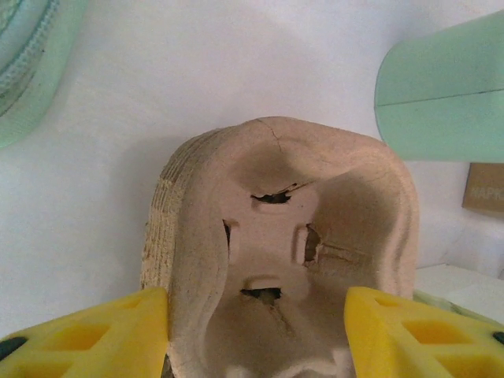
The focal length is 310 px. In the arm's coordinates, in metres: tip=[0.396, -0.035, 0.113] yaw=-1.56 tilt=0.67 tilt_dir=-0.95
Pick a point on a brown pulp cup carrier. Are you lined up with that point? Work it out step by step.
Brown pulp cup carrier: pixel (279, 213)
Spot straight below the gripper: (165, 241)
Gap right in the image ≈ 0.047 m
Gap up in the image ≈ 0.016 m
Image right, in the arm's axes = (cos(yaw), sin(yaw)) = (cos(-1.56), sin(-1.56)) = (0.011, -1.000)
Image up, in the arm's axes = (-sin(yaw), cos(yaw)) = (1.000, 0.011)
Move = gap right · image right + gap up · image up = 0.047 · (0.011, -1.000) + 0.016 · (1.000, 0.011) = (0.017, -0.047) m
New position = tip + move = (0.396, -0.035) + (0.017, -0.047) = (0.413, -0.082) m
Length of the move = √(0.017² + (-0.047)²) = 0.050 m
Lined up (within 0.02 m)? 0.050 ≥ 0.02, so no
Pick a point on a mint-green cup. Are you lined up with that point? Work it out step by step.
Mint-green cup: pixel (439, 92)
Spot straight below the gripper: (165, 241)
Gap right in the image ≈ 0.173 m
Gap up in the image ≈ 0.088 m
Image right, in the arm's axes = (cos(yaw), sin(yaw)) = (cos(-1.56), sin(-1.56)) = (0.011, -1.000)
Image up, in the arm's axes = (-sin(yaw), cos(yaw)) = (1.000, 0.011)
Move = gap right · image right + gap up · image up = 0.173 · (0.011, -1.000) + 0.088 · (1.000, 0.011) = (0.090, -0.172) m
New position = tip + move = (0.396, -0.035) + (0.090, -0.172) = (0.486, -0.207) m
Length of the move = √(0.090² + (-0.172)²) = 0.194 m
Lined up (within 0.02 m)? 0.194 ≥ 0.02, so no
